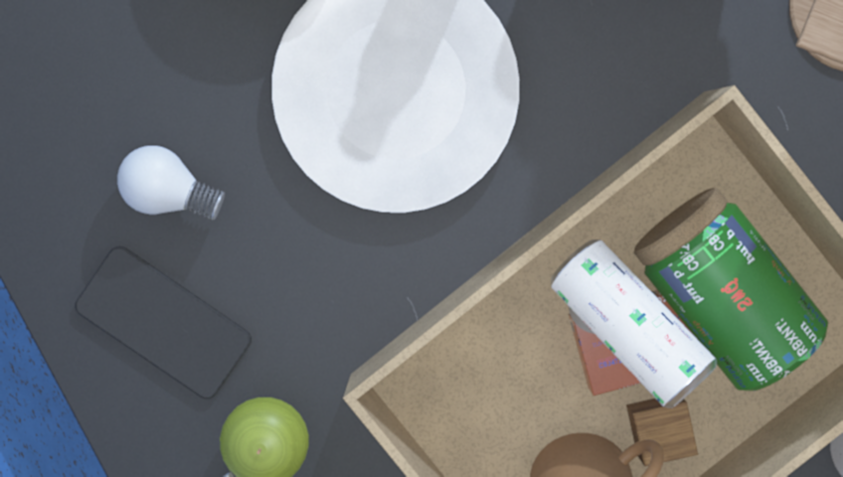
- I need the actual distance from the jar at column 732, row 291 to the block at column 663, row 428, not the on-screen one. Answer in a sentence.
- The distance is about 15 centimeters.
- what depth is the jar at column 732, row 291 at
Tell me briefly.
- Around 111 centimeters.
- Camera-to-block at column 663, row 428 range? Answer in a sentence.
- It's 119 centimeters away.
- I want to know how far the bulb at column 164, row 184 is from the can at column 632, row 323. Tell me briefly.
- Somewhere around 39 centimeters.
- Tell me the distance from the camera to the can at column 632, row 323. Tell me briefly.
- Somewhere near 109 centimeters.
- What's the camera depth reading for the point at column 822, row 353? Answer in a sentence.
- It's about 123 centimeters away.
- For this image, determine the depth of the bulb at column 164, row 184. Tell me briefly.
- About 117 centimeters from the camera.
- Report the depth value at the point at column 135, row 357. Tell me briefly.
- About 124 centimeters from the camera.
